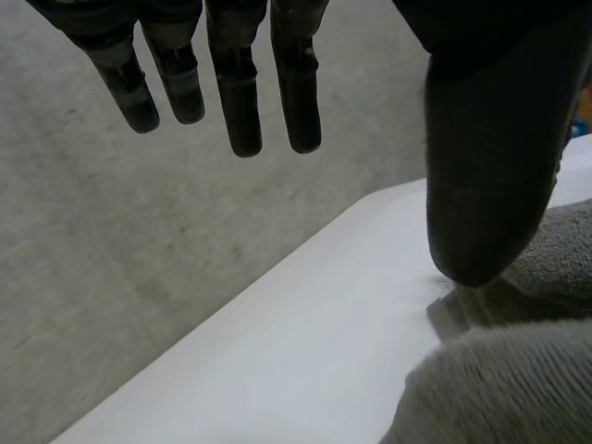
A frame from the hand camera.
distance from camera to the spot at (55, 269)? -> 545 mm
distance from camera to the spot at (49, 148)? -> 564 mm
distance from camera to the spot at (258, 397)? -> 378 mm
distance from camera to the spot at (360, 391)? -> 318 mm
